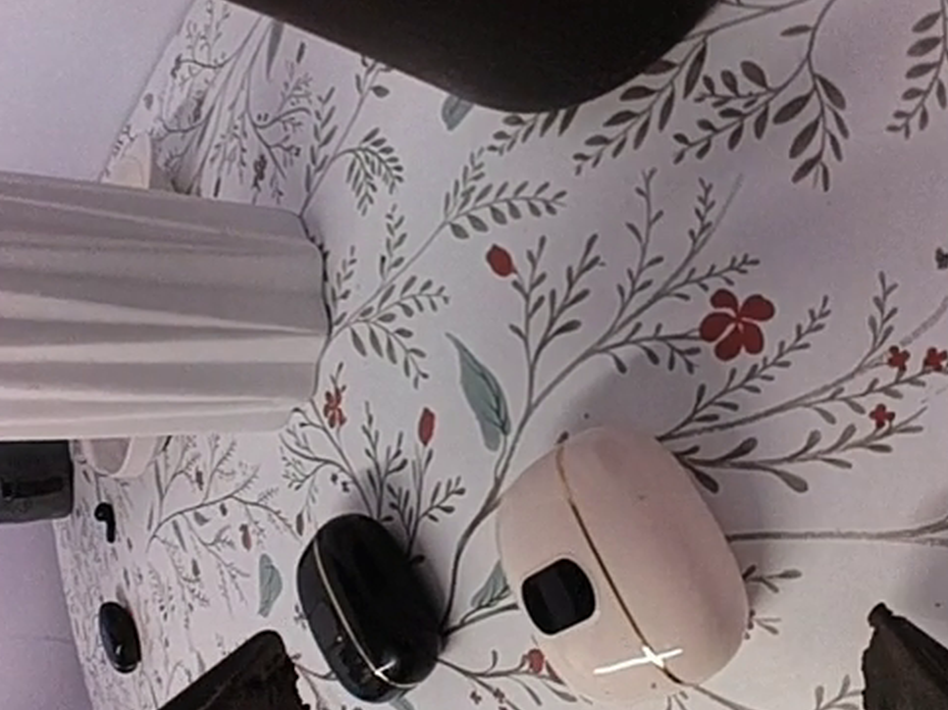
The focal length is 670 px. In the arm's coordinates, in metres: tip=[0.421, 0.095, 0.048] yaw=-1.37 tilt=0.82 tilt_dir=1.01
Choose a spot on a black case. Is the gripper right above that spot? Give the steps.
Black case: pixel (369, 612)
Going straight down, the gripper lands at: (642, 638)
Error right in the picture ≈ -0.085 m
Error up in the picture ≈ -0.014 m, after correcting for the viewing angle (in raw pixels, the point is above the landing spot)
Picture right, in the arm's axes = (cos(yaw), sin(yaw)) = (cos(-1.37), sin(-1.37)) = (0.199, -0.980)
Picture up, in the arm's axes = (-sin(yaw), cos(yaw)) = (0.980, 0.199)
Move = error right × picture right + error up × picture up = -0.085 × (0.199, -0.980) + (-0.014) × (0.980, 0.199) = (-0.031, 0.081) m
New position = tip + move = (0.421, 0.095) + (-0.031, 0.081) = (0.390, 0.176) m
Distance to move = √((-0.031)² + 0.081²) = 0.087 m
Lined up (within 0.02 m)? 0.087 ≥ 0.02, so no
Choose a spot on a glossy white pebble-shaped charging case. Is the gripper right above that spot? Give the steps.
Glossy white pebble-shaped charging case: pixel (615, 554)
Going straight down, the gripper lands at: (642, 638)
Error right in the picture ≈ -0.005 m
Error up in the picture ≈ 0.015 m
Picture right, in the arm's axes = (cos(yaw), sin(yaw)) = (cos(-1.37), sin(-1.37)) = (0.199, -0.980)
Picture up, in the arm's axes = (-sin(yaw), cos(yaw)) = (0.980, 0.199)
Move = error right × picture right + error up × picture up = -0.005 × (0.199, -0.980) + 0.015 × (0.980, 0.199) = (0.014, 0.008) m
New position = tip + move = (0.421, 0.095) + (0.014, 0.008) = (0.435, 0.103) m
Distance to move = √(0.014² + 0.008²) = 0.016 m
Lined up (within 0.02 m)? 0.016 < 0.02, so yes
